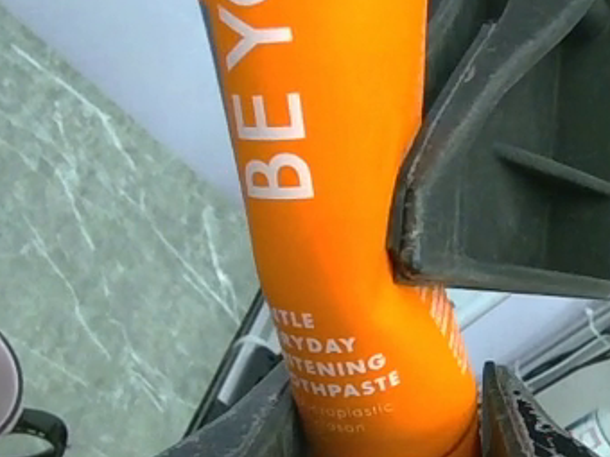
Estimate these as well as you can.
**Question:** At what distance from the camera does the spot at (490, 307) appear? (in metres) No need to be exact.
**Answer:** Around 0.85 m.

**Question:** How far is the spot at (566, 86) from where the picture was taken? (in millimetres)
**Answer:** Around 166 mm.

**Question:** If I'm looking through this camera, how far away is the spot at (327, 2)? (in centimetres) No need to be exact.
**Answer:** Around 9 cm.

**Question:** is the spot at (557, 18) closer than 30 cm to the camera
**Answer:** Yes.

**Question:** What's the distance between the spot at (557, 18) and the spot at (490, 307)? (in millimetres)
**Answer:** Around 734 mm.

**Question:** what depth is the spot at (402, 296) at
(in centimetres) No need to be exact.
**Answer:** Around 11 cm.

